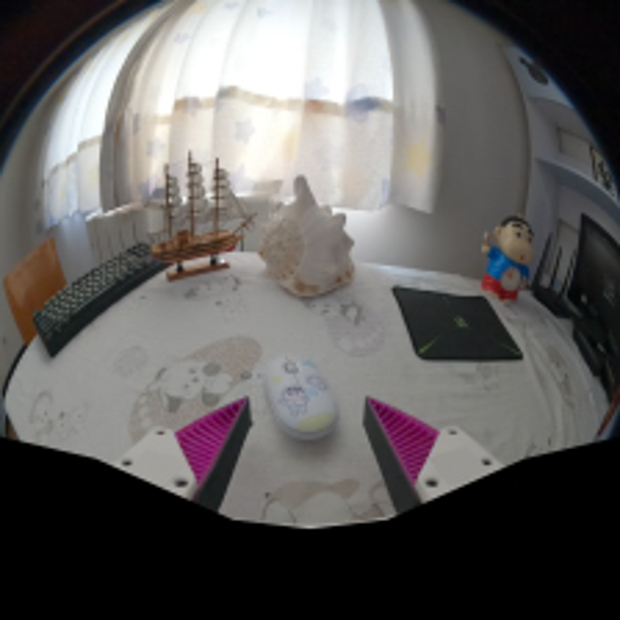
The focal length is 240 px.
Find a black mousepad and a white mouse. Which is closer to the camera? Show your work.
Black mousepad: at (441, 325), depth ≈ 36.7 cm
White mouse: at (300, 399), depth ≈ 20.8 cm
Compare the depths: 20.8 < 36.7
Answer: white mouse
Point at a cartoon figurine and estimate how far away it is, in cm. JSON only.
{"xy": [507, 275], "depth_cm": 44.0}
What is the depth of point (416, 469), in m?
0.073
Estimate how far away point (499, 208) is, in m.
0.643
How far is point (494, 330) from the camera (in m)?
0.361
